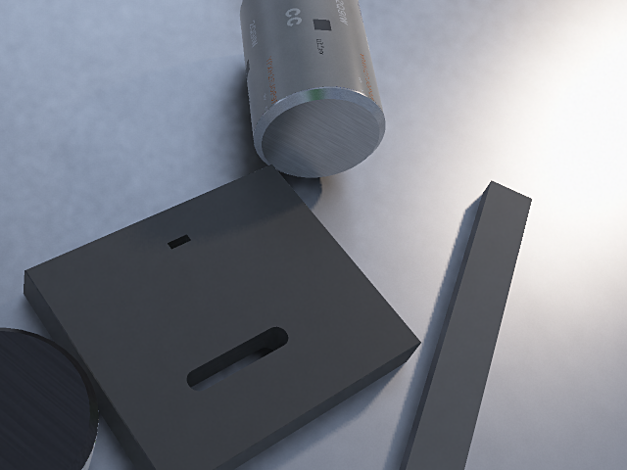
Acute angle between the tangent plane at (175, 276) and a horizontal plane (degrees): 0
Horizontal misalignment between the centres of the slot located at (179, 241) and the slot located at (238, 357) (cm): 7.0
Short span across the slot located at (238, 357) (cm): 1.1
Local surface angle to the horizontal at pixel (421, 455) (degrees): 0
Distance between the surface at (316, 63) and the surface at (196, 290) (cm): 14.1
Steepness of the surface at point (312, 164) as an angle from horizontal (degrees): 90
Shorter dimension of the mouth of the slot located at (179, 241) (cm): 0.4
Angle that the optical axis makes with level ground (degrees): 50
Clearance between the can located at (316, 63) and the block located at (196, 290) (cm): 0.6
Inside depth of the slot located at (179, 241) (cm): 0.8
